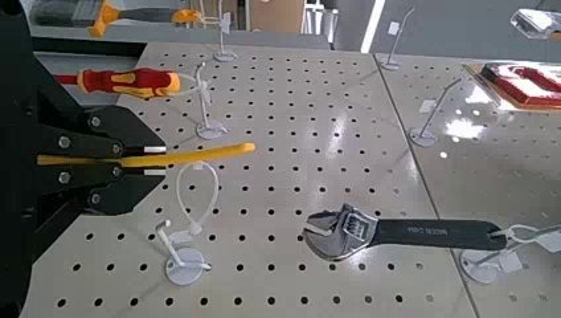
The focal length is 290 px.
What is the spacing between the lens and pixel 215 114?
38.8 centimetres

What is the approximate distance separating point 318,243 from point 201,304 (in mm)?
127

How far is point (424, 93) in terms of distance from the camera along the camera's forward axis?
454mm

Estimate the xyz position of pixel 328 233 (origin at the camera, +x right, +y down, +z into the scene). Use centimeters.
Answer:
(3.2, 5.0, 19.6)

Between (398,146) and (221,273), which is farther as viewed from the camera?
(398,146)

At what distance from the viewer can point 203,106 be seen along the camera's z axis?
0.334m

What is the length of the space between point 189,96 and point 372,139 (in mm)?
261

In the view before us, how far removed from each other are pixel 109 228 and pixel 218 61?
11.98 inches

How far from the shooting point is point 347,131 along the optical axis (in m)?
0.385

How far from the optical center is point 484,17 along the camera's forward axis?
1129 mm

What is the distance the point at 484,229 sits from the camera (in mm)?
199

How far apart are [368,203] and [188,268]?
196 millimetres

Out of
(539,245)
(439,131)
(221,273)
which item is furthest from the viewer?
(439,131)

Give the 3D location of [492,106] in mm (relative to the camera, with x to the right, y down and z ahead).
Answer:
(332, -86, 446)

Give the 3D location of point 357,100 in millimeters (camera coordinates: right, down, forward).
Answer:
(114, -92, 430)

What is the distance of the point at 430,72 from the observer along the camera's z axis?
494 millimetres

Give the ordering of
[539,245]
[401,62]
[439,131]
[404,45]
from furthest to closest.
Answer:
[404,45] > [401,62] > [439,131] > [539,245]

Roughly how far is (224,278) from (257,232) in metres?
0.053

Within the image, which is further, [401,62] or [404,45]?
[404,45]

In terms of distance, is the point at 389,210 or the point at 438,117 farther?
the point at 438,117

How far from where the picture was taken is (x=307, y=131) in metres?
0.379

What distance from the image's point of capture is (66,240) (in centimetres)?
26.7

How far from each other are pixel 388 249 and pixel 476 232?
0.099 metres
